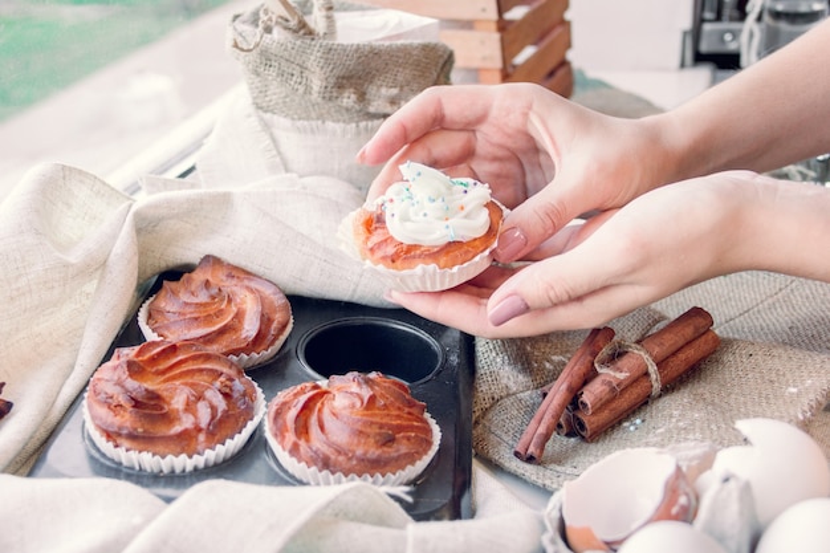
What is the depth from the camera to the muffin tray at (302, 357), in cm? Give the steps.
Edge pixels: (27, 474), (473, 508)
Real size across the view ≈ 21.1 cm
Size in pixels = √((473 − 27)² + (508 − 474)²) = 447 px
Focal length ≈ 1240 px
Depth = focal length × real size / size in pixels = 1240 × 21.1 / 447 = 58.5 cm
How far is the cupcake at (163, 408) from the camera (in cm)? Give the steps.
Edge pixels: (82, 409), (266, 409)
Real size across the view ≈ 7.7 cm
Size in pixels = 266 − 82 = 184 px
Depth = focal length × real size / size in pixels = 1240 × 7.7 / 184 = 51.9 cm
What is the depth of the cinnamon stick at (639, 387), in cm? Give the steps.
Edge pixels: (574, 431), (720, 342)
Real size across the view ≈ 7.9 cm
Size in pixels = √((720 − 574)² + (431 − 342)²) = 171 px
Depth = focal length × real size / size in pixels = 1240 × 7.9 / 171 = 57.3 cm
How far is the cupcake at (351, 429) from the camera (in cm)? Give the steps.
Edge pixels: (263, 428), (439, 428)
Real size across the view ≈ 7.3 cm
Size in pixels = 439 − 263 = 176 px
Depth = focal length × real size / size in pixels = 1240 × 7.3 / 176 = 51.4 cm
